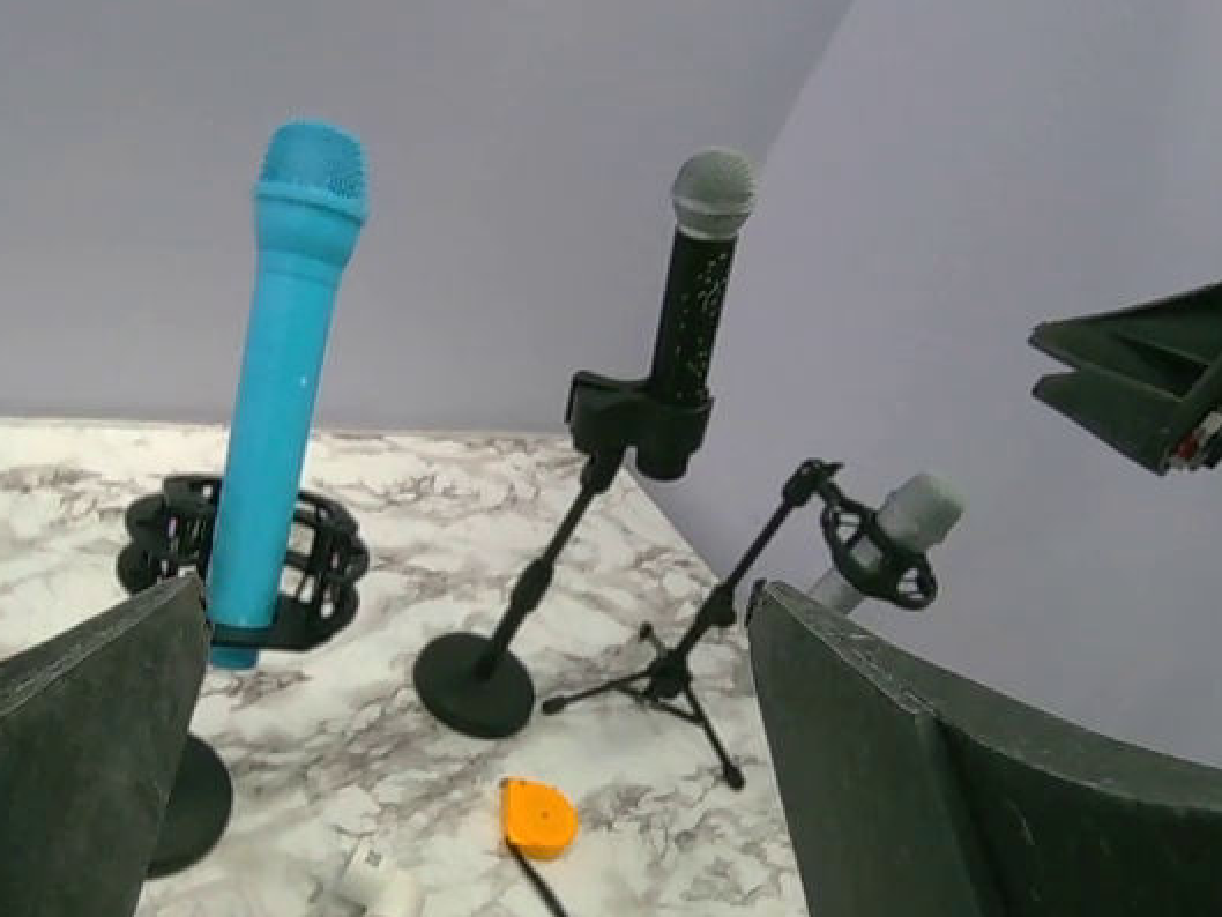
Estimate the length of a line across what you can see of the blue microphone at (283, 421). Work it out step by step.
Actual span ≈ 21.2 cm
Edges: (259, 626), (320, 124)
Apparent span = √((320 - 259)² + (626 - 124)²) = 506 px
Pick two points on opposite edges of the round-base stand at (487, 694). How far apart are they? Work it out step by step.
Actual span ≈ 10.7 cm
Edges: (421, 655), (528, 719)
Apparent span = √((528 - 421)² + (719 - 655)²) = 125 px
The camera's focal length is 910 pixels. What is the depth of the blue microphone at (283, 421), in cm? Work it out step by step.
Depth = focal length × actual span / apparent span = 910 × 21.2 / 506 = 38.1 cm
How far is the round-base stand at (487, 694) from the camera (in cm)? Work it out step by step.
Depth = focal length × actual span / apparent span = 910 × 10.7 / 125 = 77.9 cm
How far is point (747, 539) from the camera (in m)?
1.108
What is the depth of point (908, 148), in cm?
95.0
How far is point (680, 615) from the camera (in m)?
1.008
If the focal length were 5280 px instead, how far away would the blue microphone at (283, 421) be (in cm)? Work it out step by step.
Depth = focal length × actual span / apparent span = 5280 × 21.2 / 506 = 221.2 cm
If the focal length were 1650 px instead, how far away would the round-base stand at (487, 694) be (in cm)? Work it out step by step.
Depth = focal length × actual span / apparent span = 1650 × 10.7 / 125 = 141.2 cm
